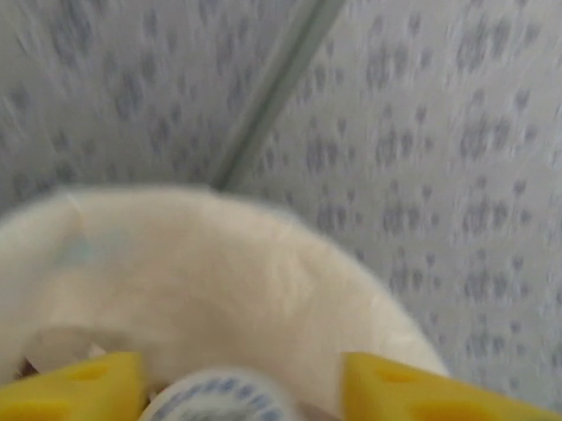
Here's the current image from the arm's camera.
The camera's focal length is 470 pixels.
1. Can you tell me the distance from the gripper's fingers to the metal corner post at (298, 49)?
roughly 441 mm
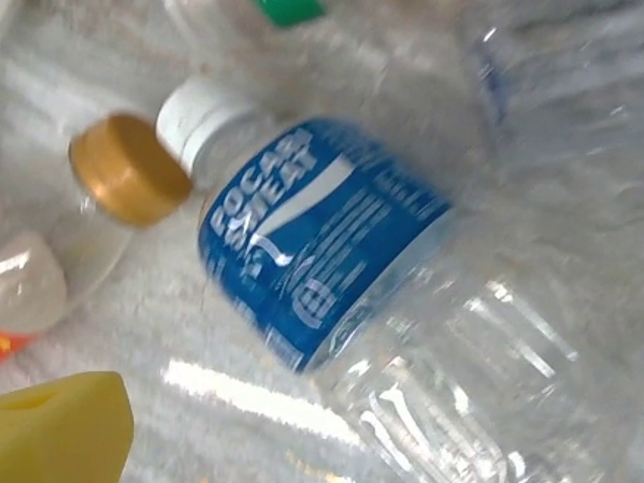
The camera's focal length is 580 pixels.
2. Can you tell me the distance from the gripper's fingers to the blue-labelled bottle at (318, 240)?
roughly 60 mm
